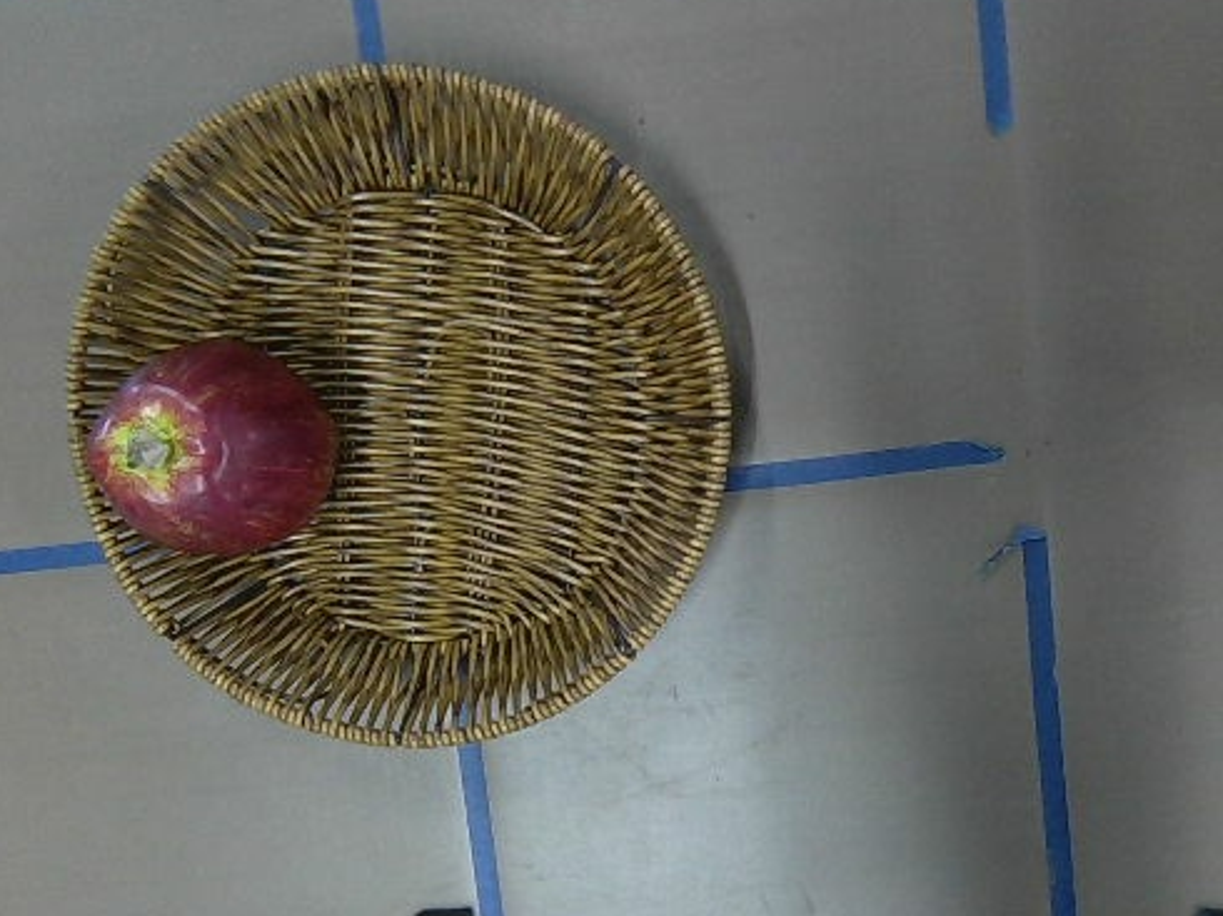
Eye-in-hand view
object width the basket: 25.3cm
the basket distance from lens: 46.1cm
